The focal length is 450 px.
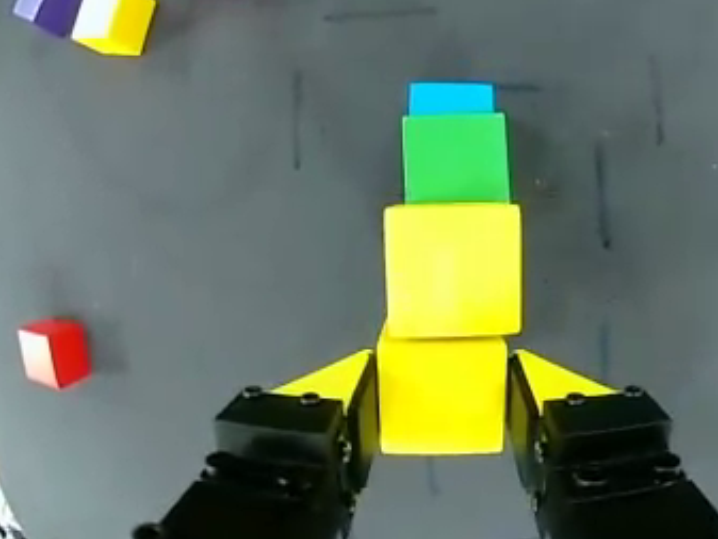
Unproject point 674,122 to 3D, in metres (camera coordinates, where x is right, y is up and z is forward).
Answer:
(0.140, 0.063, 0.158)

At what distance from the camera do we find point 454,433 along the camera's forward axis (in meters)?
0.104

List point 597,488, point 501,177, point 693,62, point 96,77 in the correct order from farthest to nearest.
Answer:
point 96,77, point 693,62, point 501,177, point 597,488

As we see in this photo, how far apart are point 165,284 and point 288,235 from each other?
7.2cm

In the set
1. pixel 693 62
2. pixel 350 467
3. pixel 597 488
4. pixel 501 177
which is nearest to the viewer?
pixel 597 488

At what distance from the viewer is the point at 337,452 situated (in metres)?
0.081

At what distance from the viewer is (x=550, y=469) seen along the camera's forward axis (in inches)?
2.80

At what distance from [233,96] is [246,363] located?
0.399 ft

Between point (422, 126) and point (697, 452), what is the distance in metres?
0.225

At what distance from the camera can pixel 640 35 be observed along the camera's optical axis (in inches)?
6.07

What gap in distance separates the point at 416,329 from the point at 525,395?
1.11 inches

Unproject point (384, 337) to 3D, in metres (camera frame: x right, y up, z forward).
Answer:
(0.006, -0.016, 0.104)

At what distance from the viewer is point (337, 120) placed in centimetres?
18.3

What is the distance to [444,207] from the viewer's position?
0.312 ft

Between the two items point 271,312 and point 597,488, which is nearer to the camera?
point 597,488

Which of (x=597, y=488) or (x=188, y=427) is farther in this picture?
(x=188, y=427)

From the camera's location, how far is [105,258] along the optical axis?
0.704 feet

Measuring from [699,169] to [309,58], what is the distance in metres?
0.187

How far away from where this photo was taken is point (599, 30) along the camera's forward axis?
158mm

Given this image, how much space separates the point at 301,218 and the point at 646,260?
0.504ft

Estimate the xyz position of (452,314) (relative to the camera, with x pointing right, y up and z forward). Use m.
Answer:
(0.020, -0.010, 0.099)

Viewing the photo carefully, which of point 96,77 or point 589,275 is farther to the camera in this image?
point 96,77

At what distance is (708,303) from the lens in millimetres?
168
